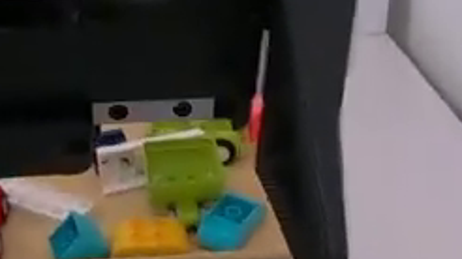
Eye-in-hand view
Query: Estimate the blue block at 228,220's real width, not how big it looks in the image.
Result: 39 millimeters
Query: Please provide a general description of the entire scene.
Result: Several colourful toy pieces are gathered on a light brown surface, with a lime green toy that has a black wheel among them. A tool with a red handle and a thin metal shaft stands upright beside them. The scene is bordered by dark surfaces, with a white surface on the right.
Query: What distance is there between the blue block at 228,220 and the small yellow brick at 149,235?
Result: 64 millimeters
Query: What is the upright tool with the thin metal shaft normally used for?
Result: Turning screws
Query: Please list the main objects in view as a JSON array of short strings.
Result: ["lime green toy with a black wheel", "yellow toy brick", "blue toy brick on the left", "blue toy brick on the right", "red-handled screwdriver", "grey piece with two dark holes", "white item with dark markings"]
